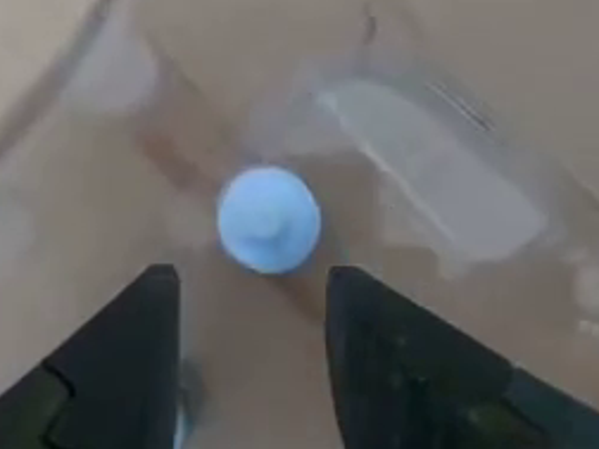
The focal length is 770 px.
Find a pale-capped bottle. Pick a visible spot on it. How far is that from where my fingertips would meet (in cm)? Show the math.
Where the fingertips would meet: pixel (264, 306), depth ≈ 10.9 cm
Pale-capped bottle: pixel (267, 217), depth ≈ 16.2 cm
Forward = object depth − fingertip depth = 16.2 − 10.9 = 5.3 cm
Right of the fingertips ≈ 0.6 cm
Down from the fingertips ≈ -1.0 cm
Total distance = √(forward² + right² + down²) = √(5.3² + 0.6² + (-1.0)²) = 5.4 cm
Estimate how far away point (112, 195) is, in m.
0.17
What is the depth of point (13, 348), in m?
0.18
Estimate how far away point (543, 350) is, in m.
0.16
